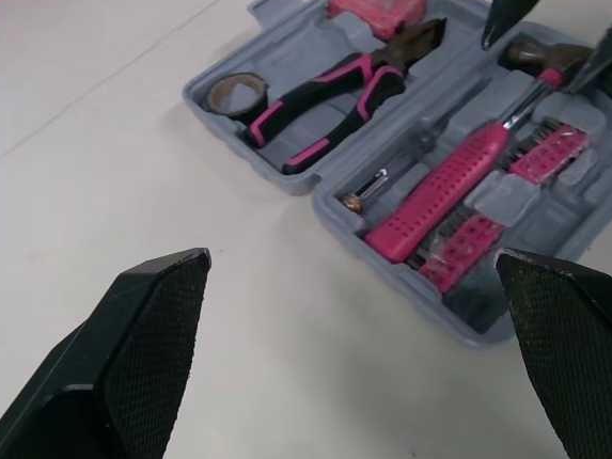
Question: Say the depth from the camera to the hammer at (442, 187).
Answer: Roughly 21.8 cm

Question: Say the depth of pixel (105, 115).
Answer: Roughly 30.6 cm

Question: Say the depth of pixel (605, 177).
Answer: Roughly 21.3 cm

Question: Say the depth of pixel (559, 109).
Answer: Roughly 23.6 cm

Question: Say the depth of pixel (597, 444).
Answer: Roughly 6.5 cm

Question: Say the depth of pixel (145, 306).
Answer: Roughly 6.7 cm

